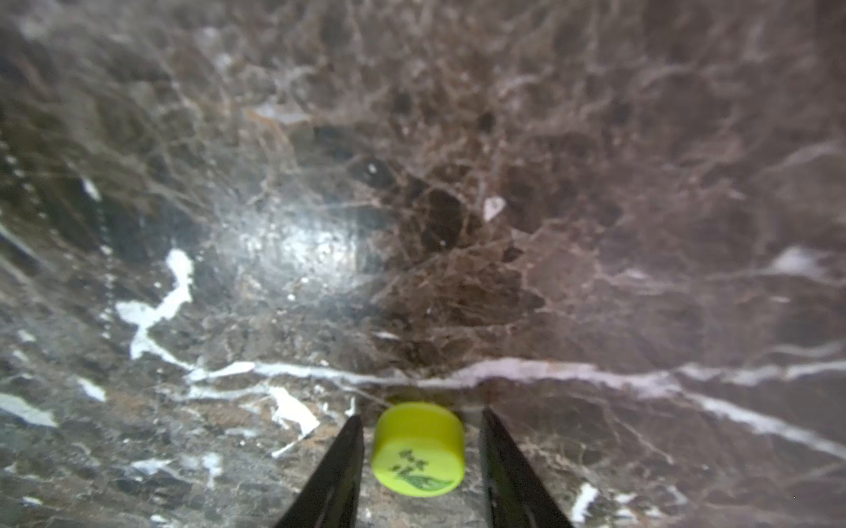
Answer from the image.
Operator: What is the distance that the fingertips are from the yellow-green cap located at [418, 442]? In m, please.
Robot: From the fingertips, the distance to the yellow-green cap located at [418, 442] comes to 0.009 m.
